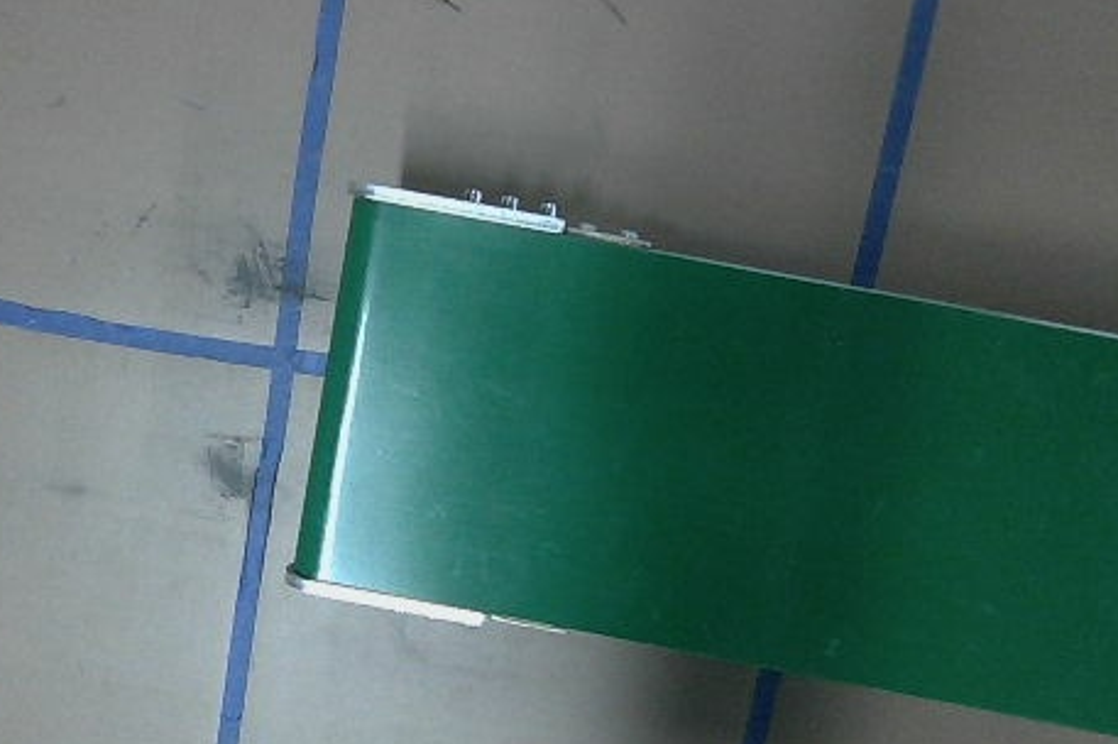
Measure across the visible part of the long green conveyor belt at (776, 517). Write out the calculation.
Actual span ≈ 14.6 cm
Edge pixels: (750, 664), (820, 284)
Span in the image = √((820 - 750)² + (664 - 284)²) = 386 px
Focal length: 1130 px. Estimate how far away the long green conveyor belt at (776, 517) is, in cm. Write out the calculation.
Depth = focal length × actual span / span in the image = 1130 × 14.6 / 386 = 42.7 cm
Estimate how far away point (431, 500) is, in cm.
43.5
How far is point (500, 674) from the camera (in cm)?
52.0
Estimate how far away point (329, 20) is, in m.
0.478
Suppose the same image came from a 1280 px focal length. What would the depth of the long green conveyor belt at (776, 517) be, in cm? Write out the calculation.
Depth = focal length × actual span / span in the image = 1280 × 14.6 / 386 = 48.4 cm
